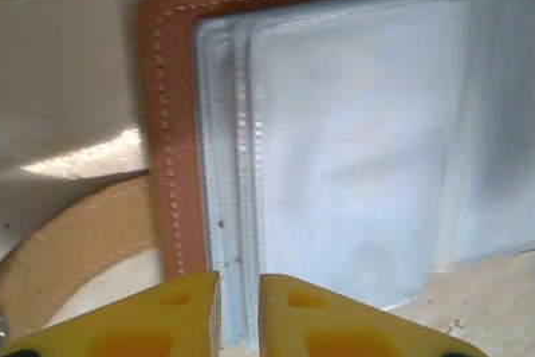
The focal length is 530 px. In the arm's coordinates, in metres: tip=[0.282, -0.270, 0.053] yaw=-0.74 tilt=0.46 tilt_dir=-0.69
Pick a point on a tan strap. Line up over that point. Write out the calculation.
Tan strap: pixel (101, 231)
Spot straight below the gripper: (175, 198)
Error right in the picture ~ -0.017 m
Error up in the picture ~ -0.005 m
Picture right, in the arm's axes = (cos(yaw), sin(yaw)) = (cos(-0.74), sin(-0.74)) = (0.738, -0.674)
Picture up, in the arm's axes = (-sin(yaw), cos(yaw)) = (0.674, 0.738)
Move = error right * picture right + error up * picture up = -0.017 * (0.738, -0.674) + (-0.005) * (0.674, 0.738) = (-0.016, 0.008) m
Target = tip + move = (0.282, -0.270) + (-0.016, 0.008) = (0.266, -0.262) m
Length of the move = sqrt((-0.016)**2 + 0.008**2) = 0.018 m
Lined up to begin with (within 0.02 m)? 0.018 < 0.02, so yes
